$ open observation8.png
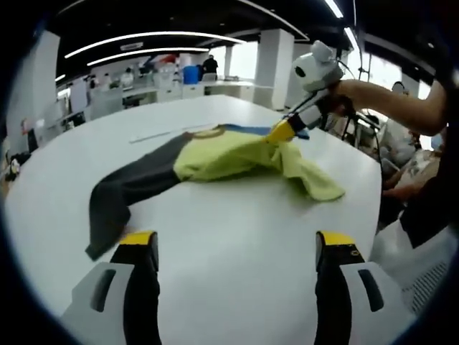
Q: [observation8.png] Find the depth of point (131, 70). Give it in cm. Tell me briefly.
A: Point (131, 70) is at a depth of 372.9 centimeters.
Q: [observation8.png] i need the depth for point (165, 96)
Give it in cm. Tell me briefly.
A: The camera sees point (165, 96) at a depth of 190.2 centimeters.
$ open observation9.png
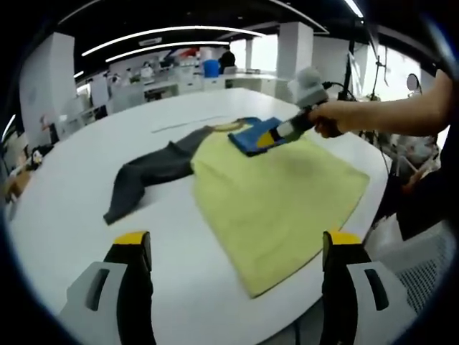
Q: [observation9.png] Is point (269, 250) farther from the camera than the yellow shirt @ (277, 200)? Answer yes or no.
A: no
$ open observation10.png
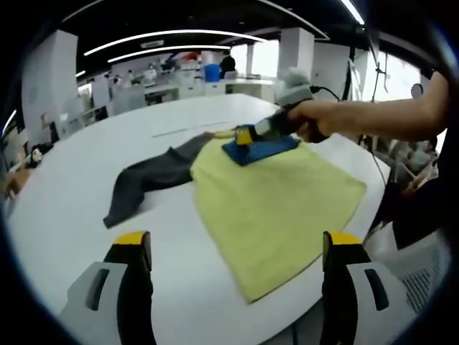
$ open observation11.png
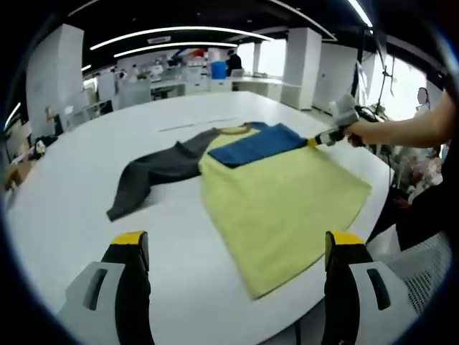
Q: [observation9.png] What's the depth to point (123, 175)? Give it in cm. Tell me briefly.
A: The camera depth at point (123, 175) is 24.5 centimeters.
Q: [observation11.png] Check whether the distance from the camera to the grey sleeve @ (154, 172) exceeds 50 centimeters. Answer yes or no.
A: no
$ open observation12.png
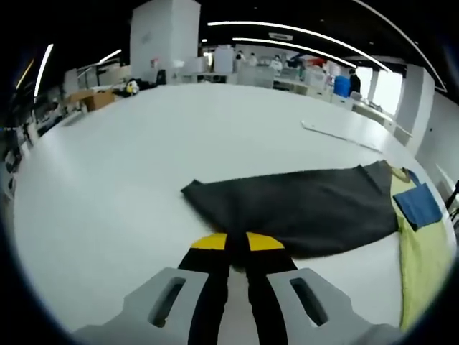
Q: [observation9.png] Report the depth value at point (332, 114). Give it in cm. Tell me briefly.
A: In camera coordinates, point (332, 114) has a depth of 21.0 centimeters.
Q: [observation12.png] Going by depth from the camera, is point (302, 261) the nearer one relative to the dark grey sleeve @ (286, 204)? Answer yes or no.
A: yes
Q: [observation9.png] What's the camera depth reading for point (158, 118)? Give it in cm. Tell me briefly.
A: The range from the camera to point (158, 118) is 56.4 centimeters.
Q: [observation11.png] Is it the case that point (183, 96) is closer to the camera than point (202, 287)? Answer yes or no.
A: no
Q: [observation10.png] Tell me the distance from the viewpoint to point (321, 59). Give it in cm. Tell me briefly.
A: The depth of point (321, 59) is 341.1 centimeters.
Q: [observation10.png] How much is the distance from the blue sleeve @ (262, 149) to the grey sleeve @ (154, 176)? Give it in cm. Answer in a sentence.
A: The straight-line distance between the blue sleeve @ (262, 149) and the grey sleeve @ (154, 176) is 26.8 centimeters.
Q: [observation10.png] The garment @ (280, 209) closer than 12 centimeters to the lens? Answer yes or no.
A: no
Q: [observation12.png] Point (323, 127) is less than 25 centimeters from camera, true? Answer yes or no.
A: no
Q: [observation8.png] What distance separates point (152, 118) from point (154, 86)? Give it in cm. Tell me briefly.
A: Between point (152, 118) and point (154, 86), the distance is 197.6 centimeters.
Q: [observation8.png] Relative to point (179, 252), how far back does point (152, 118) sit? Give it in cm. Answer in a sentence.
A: The front-to-back separation from point (179, 252) back to point (152, 118) is 39.0 centimeters.
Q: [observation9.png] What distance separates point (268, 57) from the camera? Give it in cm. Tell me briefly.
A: Point (268, 57) is at a depth of 436.7 centimeters.
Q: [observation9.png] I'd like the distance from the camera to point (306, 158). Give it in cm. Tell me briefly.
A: Along the camera's viewing axis, point (306, 158) is 33.6 centimeters out.
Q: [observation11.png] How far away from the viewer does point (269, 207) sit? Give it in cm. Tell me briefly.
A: Point (269, 207) lies at roughly 23.8 centimeters from the camera.
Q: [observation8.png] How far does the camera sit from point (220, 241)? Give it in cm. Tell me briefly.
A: The camera depth at point (220, 241) is 17.3 centimeters.
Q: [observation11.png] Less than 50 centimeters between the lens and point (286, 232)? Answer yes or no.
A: yes
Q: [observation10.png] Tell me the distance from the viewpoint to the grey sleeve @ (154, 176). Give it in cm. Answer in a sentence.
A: The grey sleeve @ (154, 176) appears at a camera distance of 28.0 centimeters.
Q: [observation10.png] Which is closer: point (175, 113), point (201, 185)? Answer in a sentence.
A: Between point (175, 113) and point (201, 185), the one more in the foreground is point (201, 185).
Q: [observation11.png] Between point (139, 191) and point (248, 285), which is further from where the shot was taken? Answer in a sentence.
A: Comparing point (248, 285) with point (139, 191), the object at greater depth is point (139, 191).
